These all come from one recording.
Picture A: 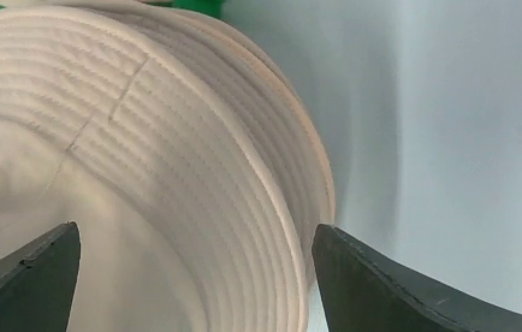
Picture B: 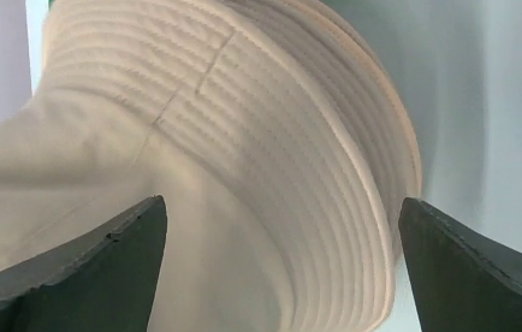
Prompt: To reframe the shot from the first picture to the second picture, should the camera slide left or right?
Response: left

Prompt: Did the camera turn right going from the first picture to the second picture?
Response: no

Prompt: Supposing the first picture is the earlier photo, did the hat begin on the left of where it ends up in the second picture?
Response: yes

